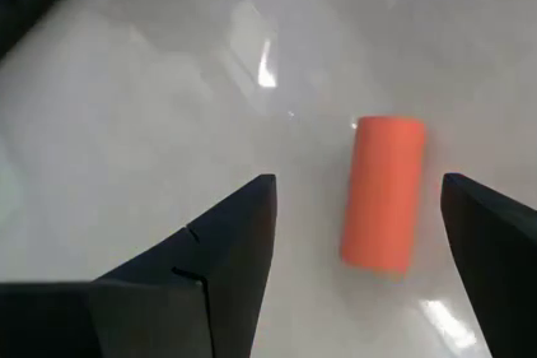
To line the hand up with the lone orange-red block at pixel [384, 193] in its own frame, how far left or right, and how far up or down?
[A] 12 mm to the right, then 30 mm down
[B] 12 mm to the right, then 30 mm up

[A] 12 mm to the right, then 30 mm down

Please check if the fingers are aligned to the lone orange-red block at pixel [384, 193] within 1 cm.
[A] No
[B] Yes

[A] No

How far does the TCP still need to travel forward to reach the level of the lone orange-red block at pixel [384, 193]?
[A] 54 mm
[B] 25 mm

[A] 54 mm

